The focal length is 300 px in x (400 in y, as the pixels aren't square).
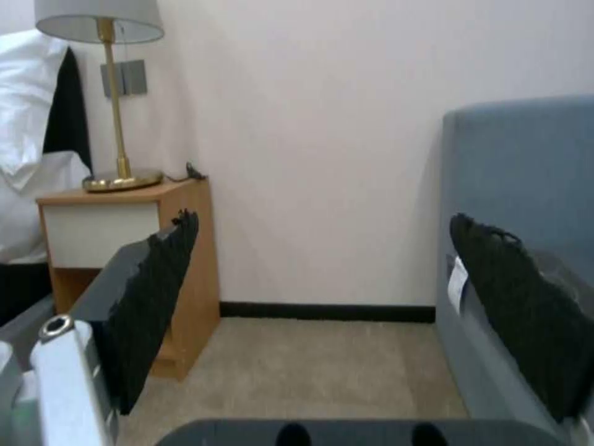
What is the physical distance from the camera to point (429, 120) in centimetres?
100.9

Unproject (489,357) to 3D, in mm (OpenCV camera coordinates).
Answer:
(376, 202, 588)

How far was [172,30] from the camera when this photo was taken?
42.81 inches

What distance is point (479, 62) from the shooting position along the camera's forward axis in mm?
961

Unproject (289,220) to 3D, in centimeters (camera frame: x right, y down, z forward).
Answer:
(-3.1, -0.3, 112.9)

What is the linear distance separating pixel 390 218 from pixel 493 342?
1.755 ft

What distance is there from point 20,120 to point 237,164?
2.238 feet

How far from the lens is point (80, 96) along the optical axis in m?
1.160

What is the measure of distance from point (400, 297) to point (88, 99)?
52.12 inches

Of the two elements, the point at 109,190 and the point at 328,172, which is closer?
the point at 109,190

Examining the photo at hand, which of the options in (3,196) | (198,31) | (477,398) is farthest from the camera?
(198,31)

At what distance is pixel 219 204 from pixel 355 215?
513 mm

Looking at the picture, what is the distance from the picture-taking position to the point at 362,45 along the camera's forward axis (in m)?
1.004

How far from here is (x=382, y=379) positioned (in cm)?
88.6

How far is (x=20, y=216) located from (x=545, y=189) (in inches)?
58.95

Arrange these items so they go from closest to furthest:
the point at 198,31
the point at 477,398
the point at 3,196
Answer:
the point at 477,398 → the point at 3,196 → the point at 198,31

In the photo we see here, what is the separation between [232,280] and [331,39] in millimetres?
758

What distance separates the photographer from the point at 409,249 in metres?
1.081

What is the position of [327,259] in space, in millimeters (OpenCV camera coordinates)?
(110, 108, 1129)

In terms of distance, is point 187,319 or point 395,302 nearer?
point 187,319

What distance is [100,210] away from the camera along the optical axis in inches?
33.59

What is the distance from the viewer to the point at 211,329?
3.696 ft
